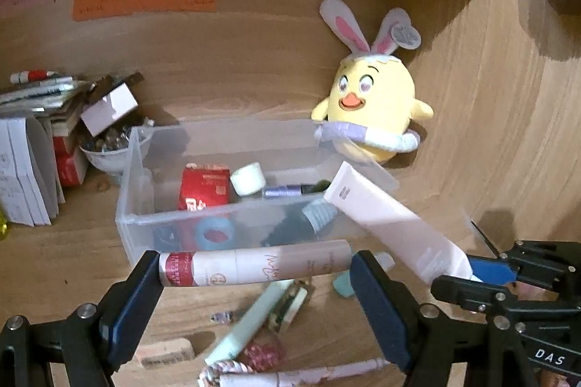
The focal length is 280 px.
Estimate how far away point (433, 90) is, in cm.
36.9
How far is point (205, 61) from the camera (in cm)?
38.4
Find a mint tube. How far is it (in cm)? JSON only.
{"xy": [250, 323], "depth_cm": 18.7}
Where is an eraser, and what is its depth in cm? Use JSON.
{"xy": [164, 352], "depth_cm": 15.1}
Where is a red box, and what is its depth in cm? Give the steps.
Position in the image: (204, 189)
Edge pixels: (180, 186), (229, 188)
Apparent size = sqrt((229 - 180)**2 + (188 - 186)**2) = 49 px
Actual size ~ 5.6 cm
Distance from the camera = focal length * actual size / apparent size = 280 * 5.6 / 49 = 32.0 cm
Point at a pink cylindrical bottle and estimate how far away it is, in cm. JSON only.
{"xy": [254, 263], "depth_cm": 11.0}
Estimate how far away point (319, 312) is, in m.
0.21
